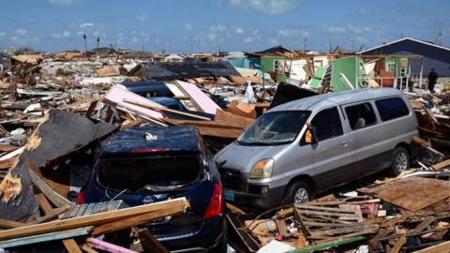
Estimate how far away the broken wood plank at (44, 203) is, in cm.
598.8
